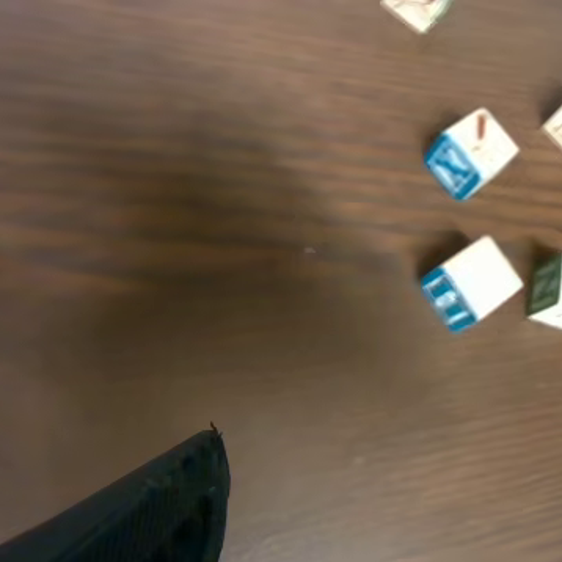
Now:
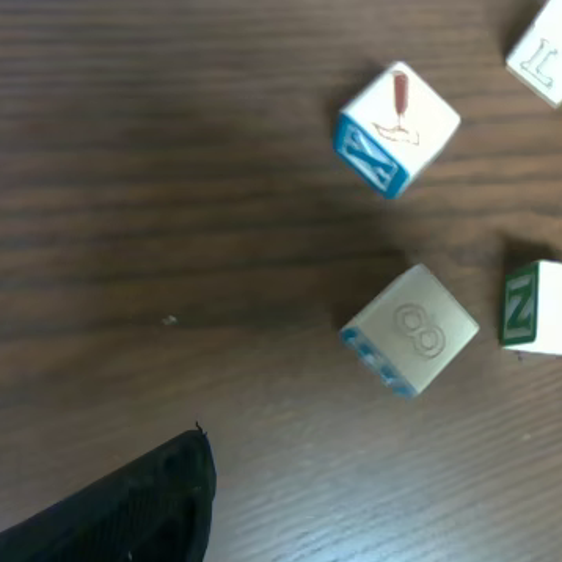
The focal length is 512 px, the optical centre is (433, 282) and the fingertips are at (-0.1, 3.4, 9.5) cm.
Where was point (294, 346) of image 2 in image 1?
[386, 286]
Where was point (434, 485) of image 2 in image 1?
[472, 406]
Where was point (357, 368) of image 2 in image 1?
[426, 310]
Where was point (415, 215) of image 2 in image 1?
[475, 216]
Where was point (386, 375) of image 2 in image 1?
[451, 314]
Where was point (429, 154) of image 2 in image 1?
[493, 171]
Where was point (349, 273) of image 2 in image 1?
[428, 245]
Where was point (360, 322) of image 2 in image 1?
[445, 266]
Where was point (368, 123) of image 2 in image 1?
[460, 140]
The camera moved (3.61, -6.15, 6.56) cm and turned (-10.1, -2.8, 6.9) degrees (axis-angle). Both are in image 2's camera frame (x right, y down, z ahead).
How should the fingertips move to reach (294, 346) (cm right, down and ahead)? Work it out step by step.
Same point in image 1: (386, 286)
Lens distortion: small
Without the rotation = (386, 286) rotated by (10.1, 2.8, -6.9) degrees = (406, 199)
Disparity in y = 199 − 346 = -147 px
Pixels from centre = 199 − 282 = -83 px
Depth = (focal length × move down − pixels from centre × move ahead) ÷ disparity = (512 × (-6.15) − (-83) × 6.56) ÷ (-147) = (-3148.8 − (-544.48)) ÷ (-147) = -2604.32 ÷ (-147) = 17.7 cm
Right of the camera = (x − centre x) × depth ÷ focal length = (294 − 433) × 17.7 ÷ 512 = -4.8 cm
Down from the camera = (y − centre y) × depth ÷ focal length = (346 − 282) × 17.7 ÷ 512 = 2.2 cm
From the fingertips = (right, down, depth) − fingertips = (-4.8, 2.2, 17.7) − (-0.1, 3.4, 9.5) = (-4.7, -1.2, 8.2) cm
Between the fingers? no
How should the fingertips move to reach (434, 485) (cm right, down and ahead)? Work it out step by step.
Same point in image 1: (472, 406)
Lens distortion: small
Without the rotation = (472, 406) rotated by (10.1, 2.8, -6.9) degrees = (505, 307)
Disparity in y = 307 − 485 = -178 px
Pixels from centre = 307 − 282 = 25 px
Depth = (focal length × move down − pixels from centre × move ahead) ÷ disparity = (512 × (-6.15) − 25 × 6.56) ÷ (-178) = (-3148.8 − 164) ÷ (-178) = -3312.8 ÷ (-178) = 18.6 cm
Right of the camera = (x − centre x) × depth ÷ focal length = (434 − 433) × 18.6 ÷ 512 = 0.0 cm
Down from the camera = (y − centre y) × depth ÷ focal length = (485 − 282) × 18.6 ÷ 512 = 7.4 cm
From the fingertips = (right, down, depth) − fingertips = (0.0, 7.4, 18.6) − (-0.1, 3.4, 9.5) = (0.1, 4.0, 9.1) cm
Between the fingers? no
